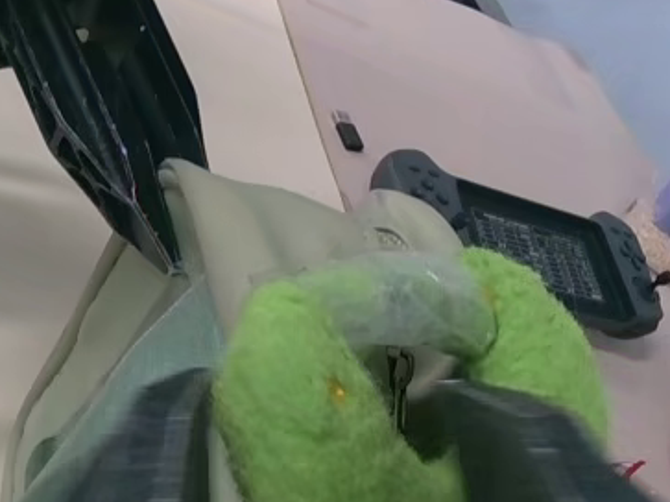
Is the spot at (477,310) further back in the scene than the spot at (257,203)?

No.

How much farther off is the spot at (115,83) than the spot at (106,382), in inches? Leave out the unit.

1.4

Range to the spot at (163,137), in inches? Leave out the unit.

7.1

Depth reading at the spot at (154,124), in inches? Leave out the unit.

7.1

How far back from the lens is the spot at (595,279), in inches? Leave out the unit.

18.6

